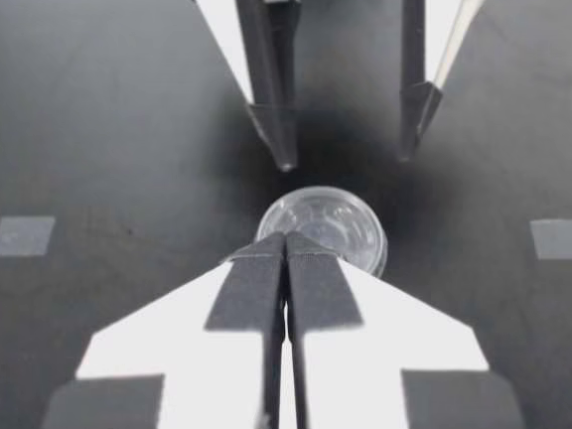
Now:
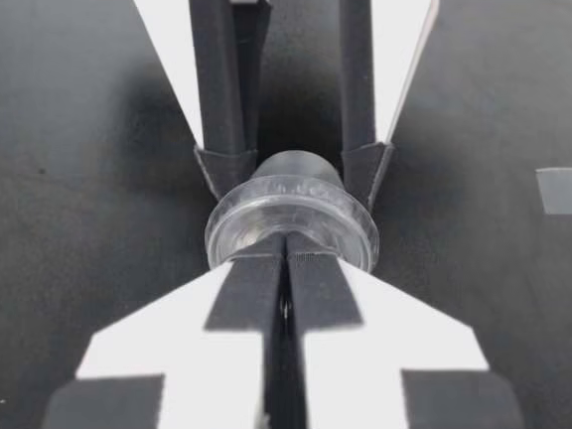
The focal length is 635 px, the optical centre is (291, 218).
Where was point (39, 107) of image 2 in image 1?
[124, 179]
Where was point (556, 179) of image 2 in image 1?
[548, 229]
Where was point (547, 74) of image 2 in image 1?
[541, 141]
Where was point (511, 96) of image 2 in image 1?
[510, 160]
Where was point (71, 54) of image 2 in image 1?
[148, 135]
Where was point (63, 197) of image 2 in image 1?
[145, 251]
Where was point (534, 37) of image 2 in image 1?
[530, 109]
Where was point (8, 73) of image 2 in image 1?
[98, 153]
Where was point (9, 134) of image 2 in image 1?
[101, 202]
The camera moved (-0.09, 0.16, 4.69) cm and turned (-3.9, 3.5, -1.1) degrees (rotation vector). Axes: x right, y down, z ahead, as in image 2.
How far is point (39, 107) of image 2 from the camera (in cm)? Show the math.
Match in image 1: (124, 179)
Lens distortion: small
With the camera's turn undone = (124, 179) rotated by (3.9, -3.5, 1.1) degrees = (82, 131)
Parallax in x = 82 − 39 = 43 px
Pixels from centre = 82 − 291 = -209 px
Depth = (focal length × move right − pixels from centre × move ahead) / parallax = (635 × (-0.09) − (-209) × 4.69) / 43 = (-57.15 − (-980.21)) / 43 = 923.06 / 43 = 21.5 cm
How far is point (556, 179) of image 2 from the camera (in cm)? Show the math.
Match in image 1: (548, 229)
Lens distortion: small
With the camera's turn undone = (548, 229) rotated by (3.9, -3.5, 1.1) degrees = (504, 190)
Parallax in x = 504 − 556 = -52 px
Pixels from centre = 504 − 291 = 213 px
Depth = (focal length × move right − pixels from centre × move ahead) / parallax = (635 × (-0.09) − 213 × 4.69) / (-52) = (-57.15 − 998.97) / (-52) = -1056.12 / (-52) = 20.3 cm
